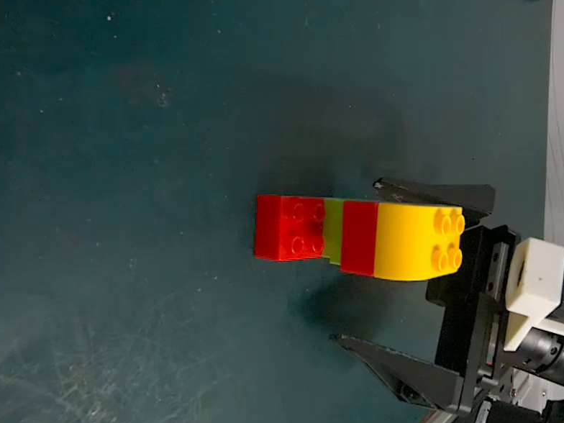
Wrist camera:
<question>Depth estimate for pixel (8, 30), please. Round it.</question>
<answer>It's 7 in away.</answer>
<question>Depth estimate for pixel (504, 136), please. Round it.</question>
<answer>It's 20 in away.</answer>
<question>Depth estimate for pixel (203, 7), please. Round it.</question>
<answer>It's 9 in away.</answer>
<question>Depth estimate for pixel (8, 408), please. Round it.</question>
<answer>It's 8 in away.</answer>
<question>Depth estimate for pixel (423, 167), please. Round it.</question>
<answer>It's 15 in away.</answer>
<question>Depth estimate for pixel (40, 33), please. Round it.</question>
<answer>It's 8 in away.</answer>
